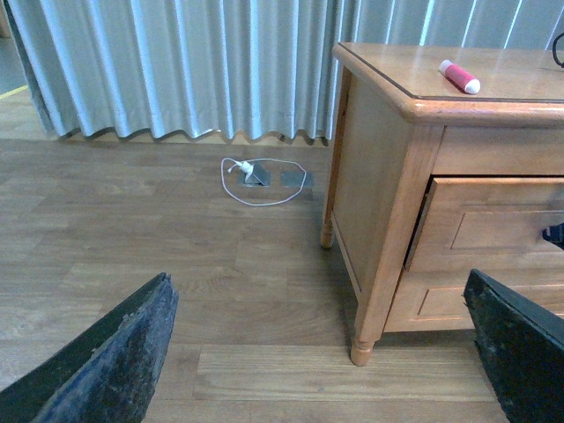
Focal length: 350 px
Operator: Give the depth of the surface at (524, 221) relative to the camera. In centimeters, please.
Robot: Approximately 48.3 cm.
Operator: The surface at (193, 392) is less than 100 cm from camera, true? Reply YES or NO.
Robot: YES.
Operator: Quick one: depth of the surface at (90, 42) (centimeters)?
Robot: Approximately 137.2 cm.
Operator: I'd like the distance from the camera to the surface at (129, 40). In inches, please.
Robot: Approximately 53.8 in.
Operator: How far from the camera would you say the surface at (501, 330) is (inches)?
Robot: Approximately 3.3 in.
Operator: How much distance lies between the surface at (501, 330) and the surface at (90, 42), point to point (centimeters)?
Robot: Approximately 167.9 cm.
